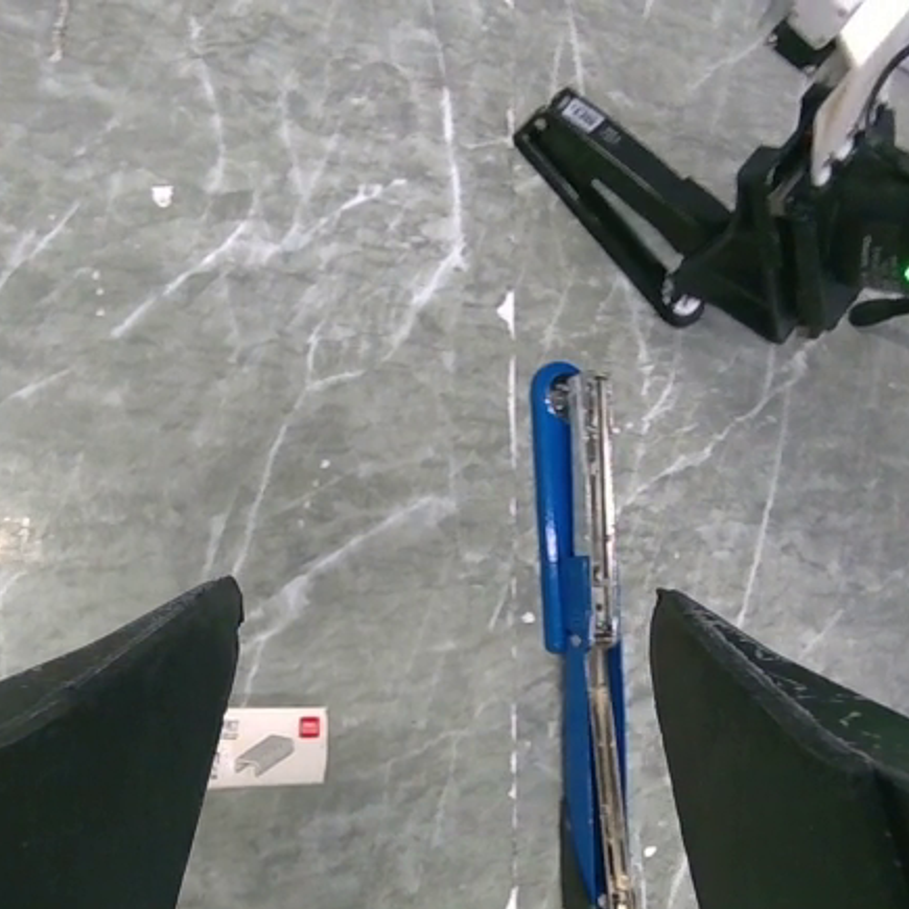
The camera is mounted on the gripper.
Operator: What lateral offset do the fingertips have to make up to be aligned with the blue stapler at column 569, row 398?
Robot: 5 cm to the right to line up with the blue stapler at column 569, row 398.
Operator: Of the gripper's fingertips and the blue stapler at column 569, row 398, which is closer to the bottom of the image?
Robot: The gripper's fingertips are nearer the bottom of the image than the blue stapler at column 569, row 398.
